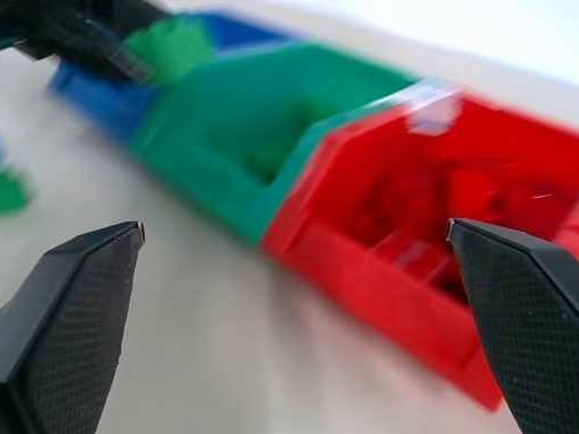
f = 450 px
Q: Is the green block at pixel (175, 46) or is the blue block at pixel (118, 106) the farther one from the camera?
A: blue block
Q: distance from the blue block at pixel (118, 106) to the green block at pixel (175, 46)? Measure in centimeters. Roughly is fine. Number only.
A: 8
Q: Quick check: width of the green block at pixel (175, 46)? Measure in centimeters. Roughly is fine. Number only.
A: 4
